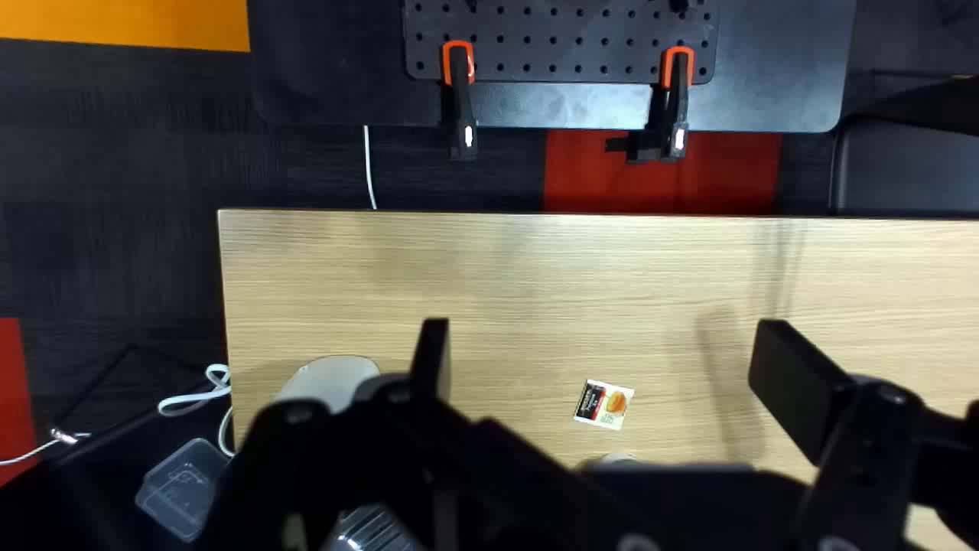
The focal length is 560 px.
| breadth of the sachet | 0.06 meters. |
